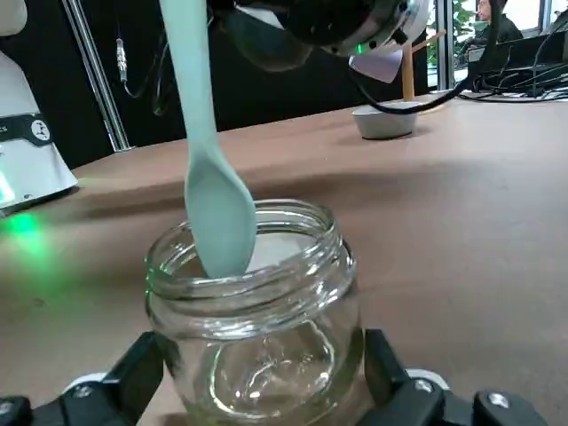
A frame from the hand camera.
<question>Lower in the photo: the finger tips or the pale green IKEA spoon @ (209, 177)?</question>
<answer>The finger tips are lower in the photo.</answer>
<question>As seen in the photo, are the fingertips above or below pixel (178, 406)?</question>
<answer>In the photo, the fingertips are above pixel (178, 406).</answer>
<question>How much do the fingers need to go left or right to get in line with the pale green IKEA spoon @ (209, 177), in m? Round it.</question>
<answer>Should be 0.02 meters left.</answer>
